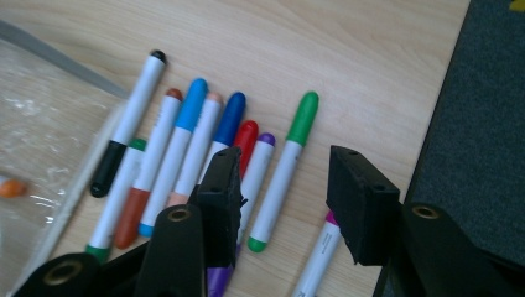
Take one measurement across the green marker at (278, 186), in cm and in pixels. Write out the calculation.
Real span ~ 13.4 cm
Edges: (254, 250), (314, 92)
Span in the image = sqrt((314 - 254)**2 + (250 - 92)**2) = 169 px
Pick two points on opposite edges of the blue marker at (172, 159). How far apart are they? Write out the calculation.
Real span ~ 13.3 cm
Edges: (145, 235), (201, 79)
Span in the image = sqrt((201 - 145)**2 + (235 - 79)**2) = 166 px
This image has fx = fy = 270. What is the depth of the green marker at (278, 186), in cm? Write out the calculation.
Distance from the camera = focal length * real span / span in the image = 270 * 13.4 / 169 = 21.4 cm
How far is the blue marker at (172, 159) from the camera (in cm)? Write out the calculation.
Distance from the camera = focal length * real span / span in the image = 270 * 13.3 / 166 = 21.6 cm
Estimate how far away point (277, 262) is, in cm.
21.2
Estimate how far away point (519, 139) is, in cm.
87.3
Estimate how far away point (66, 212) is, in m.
0.219
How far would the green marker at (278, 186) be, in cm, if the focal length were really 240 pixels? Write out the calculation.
Distance from the camera = focal length * real span / span in the image = 240 * 13.4 / 169 = 19.0 cm
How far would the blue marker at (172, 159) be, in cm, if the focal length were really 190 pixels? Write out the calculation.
Distance from the camera = focal length * real span / span in the image = 190 * 13.3 / 166 = 15.2 cm
